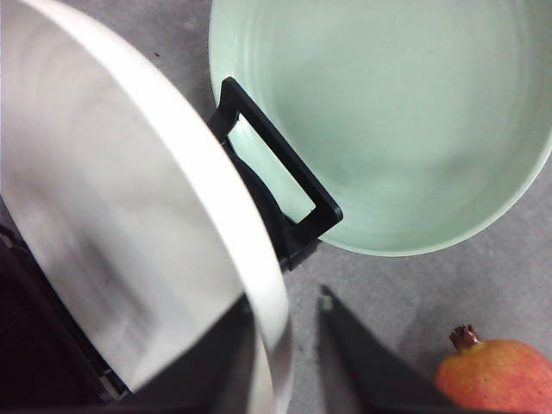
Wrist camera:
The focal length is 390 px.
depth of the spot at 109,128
Somewhere near 6.3 in.
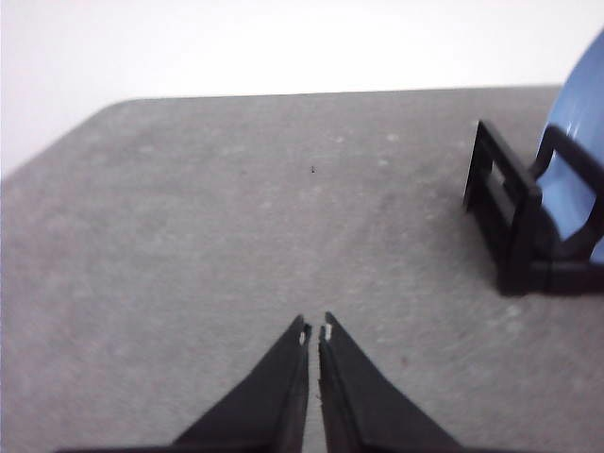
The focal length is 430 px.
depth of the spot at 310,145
Somewhere near 20.6 in.
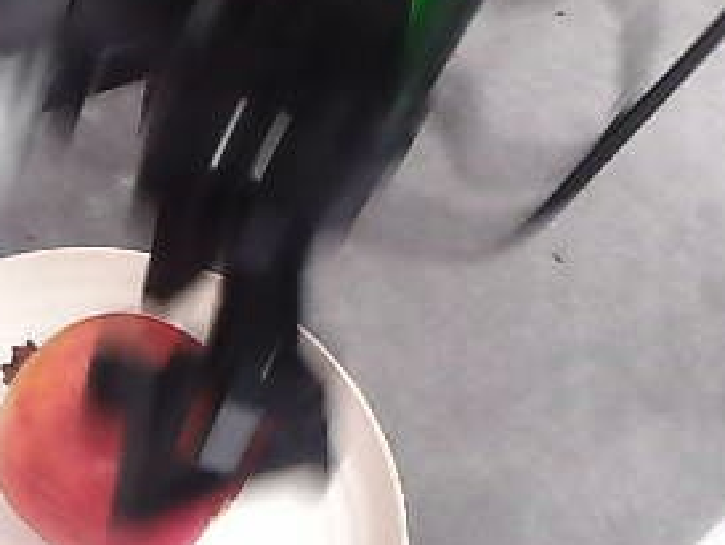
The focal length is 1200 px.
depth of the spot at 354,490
Somewhere near 17.6 in.
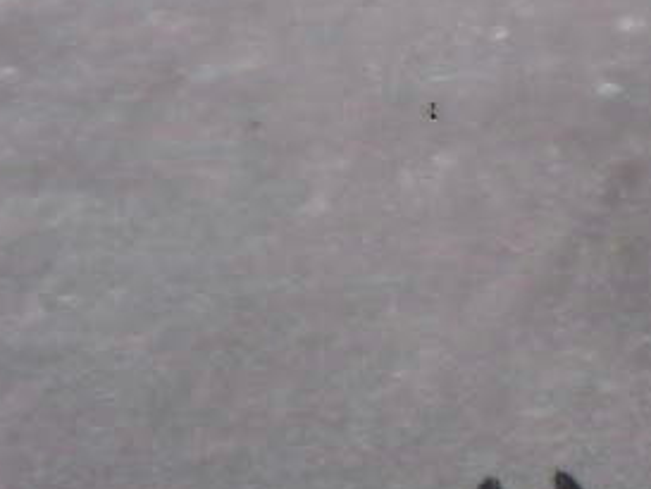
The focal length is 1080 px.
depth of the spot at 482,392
Somewhere near 12.1 in.
